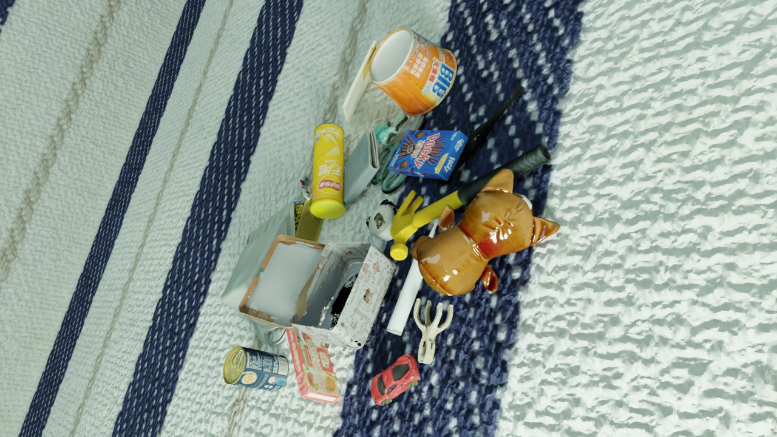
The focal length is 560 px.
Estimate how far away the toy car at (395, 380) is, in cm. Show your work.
Edges: (371, 395), (417, 364)
True span: about 8.9 cm
Span in pixels = sqrt((417 - 371)^2 + (395 - 364)^2) = 55 px
Distance from the camera = focal length * true span / span in pixels = 560 * 8.9 / 55 = 90.6 cm
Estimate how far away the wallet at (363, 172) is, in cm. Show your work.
Edges: (372, 131), (346, 204)
True span: about 15.8 cm
Span in pixels = sqrt((372 - 346)^2 + (204 - 131)^2) = 77 px
Distance from the camera = focal length * true span / span in pixels = 560 * 15.8 / 77 = 114.9 cm
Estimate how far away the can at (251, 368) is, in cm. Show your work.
Edges: (224, 362), (287, 376)
True span: about 13.0 cm
Span in pixels = sqrt((287 - 224)^2 + (376 - 362)^2) = 65 px
Distance from the camera = focal length * true span / span in pixels = 560 * 13.0 / 65 = 112.0 cm
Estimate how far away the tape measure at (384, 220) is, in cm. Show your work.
Edges: (386, 199), (379, 238)
True span: about 7.5 cm
Span in pixels = sqrt((386 - 379)^2 + (238 - 199)^2) = 40 px
Distance from the camera = focal length * true span / span in pixels = 560 * 7.5 / 40 = 105.0 cm
